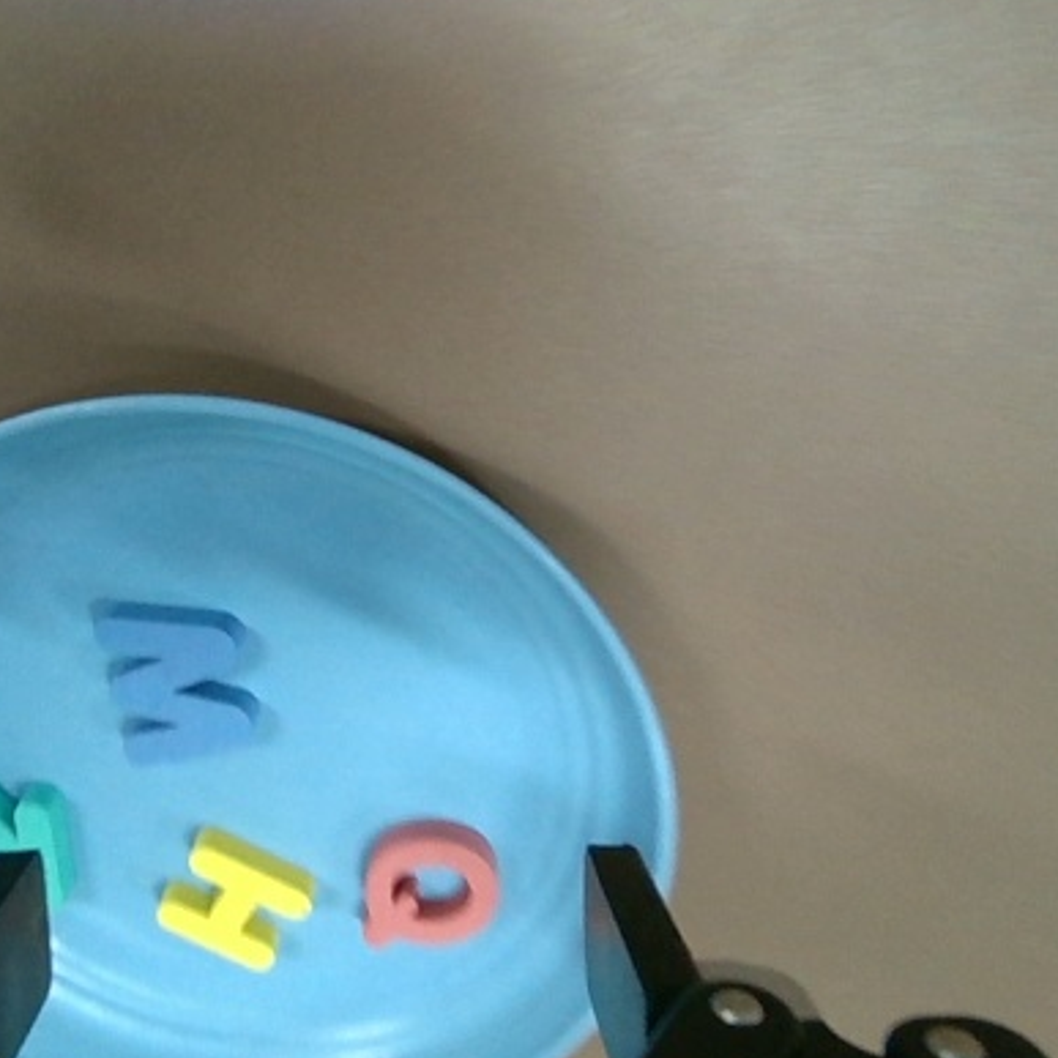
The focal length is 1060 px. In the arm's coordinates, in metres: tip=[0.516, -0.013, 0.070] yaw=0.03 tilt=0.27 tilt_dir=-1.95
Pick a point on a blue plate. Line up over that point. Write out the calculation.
Blue plate: pixel (329, 539)
Spot straight below the gripper: (367, 646)
Offset right in the image ≈ -0.008 m
Offset up in the image ≈ 0.025 m
Image right, in the arm's axes = (cos(yaw), sin(yaw)) = (cos(0.03), sin(0.03)) = (1.000, 0.030)
Image up, in the arm's axes = (-sin(yaw), cos(yaw)) = (-0.030, 1.000)
Move = offset right · image right + offset up · image up = -0.008 · (1.000, 0.030) + 0.025 · (-0.030, 1.000) = (-0.009, 0.025) m
Goal = tip + move = (0.516, -0.013) + (-0.009, 0.025) = (0.507, 0.012) m
Distance to move = √((-0.009)² + 0.025²) = 0.027 m
Lined up before the move (within 0.02 m)? 0.027 ≥ 0.02, so no
